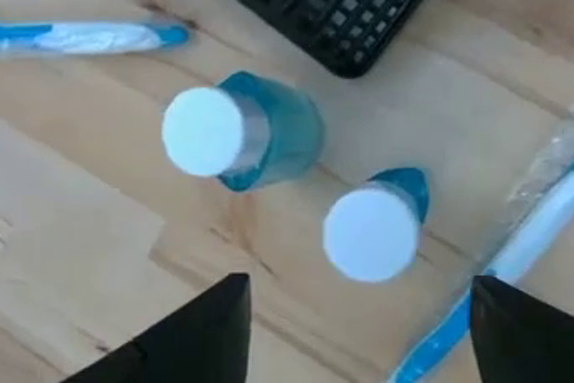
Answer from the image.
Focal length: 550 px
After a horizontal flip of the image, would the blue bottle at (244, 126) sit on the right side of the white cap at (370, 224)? Yes
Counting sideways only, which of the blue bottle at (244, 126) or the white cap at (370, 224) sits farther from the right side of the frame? The blue bottle
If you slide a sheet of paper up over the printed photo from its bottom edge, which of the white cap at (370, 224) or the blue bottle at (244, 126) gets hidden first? The white cap
